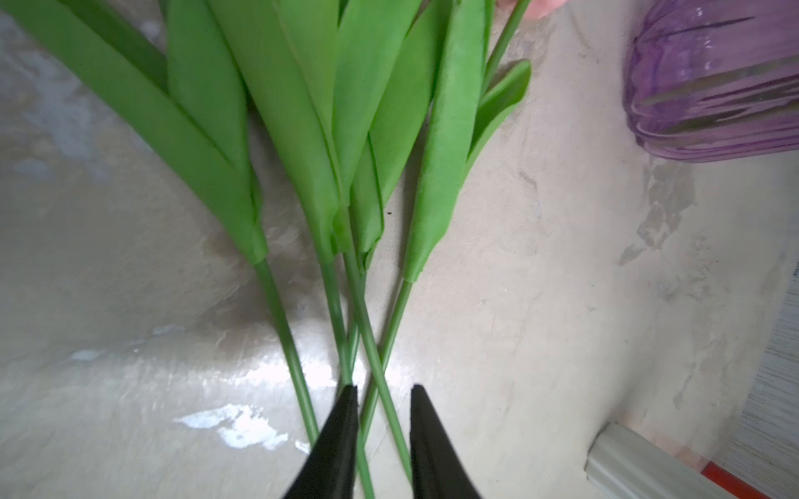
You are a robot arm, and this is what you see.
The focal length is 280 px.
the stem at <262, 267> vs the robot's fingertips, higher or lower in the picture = higher
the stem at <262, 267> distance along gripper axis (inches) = 0.9
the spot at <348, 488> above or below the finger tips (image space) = below
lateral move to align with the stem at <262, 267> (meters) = left by 0.045
